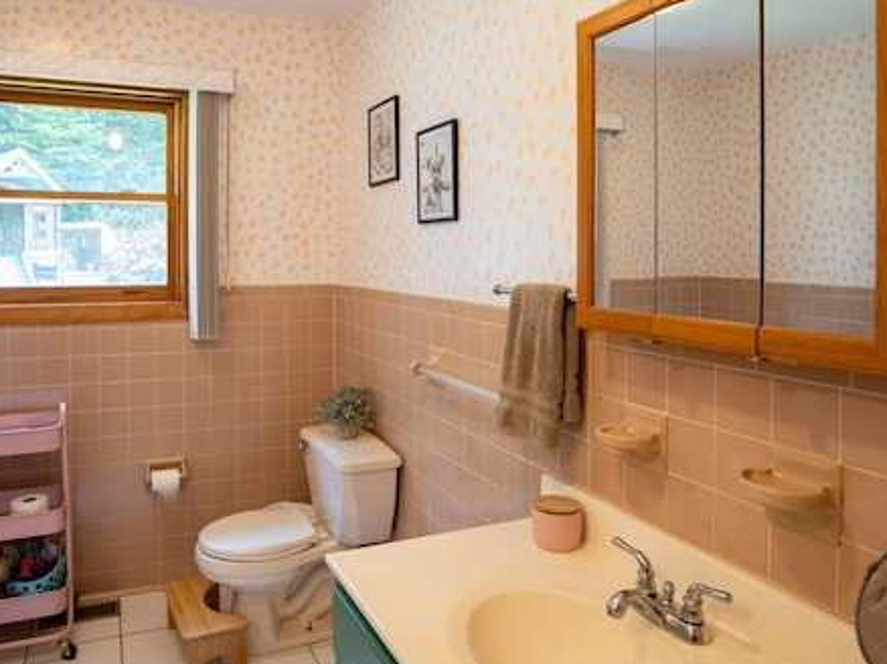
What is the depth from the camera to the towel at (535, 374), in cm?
154.0
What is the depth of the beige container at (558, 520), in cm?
146.8
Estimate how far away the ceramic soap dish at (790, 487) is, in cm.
101.4
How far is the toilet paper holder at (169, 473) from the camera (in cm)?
279.9
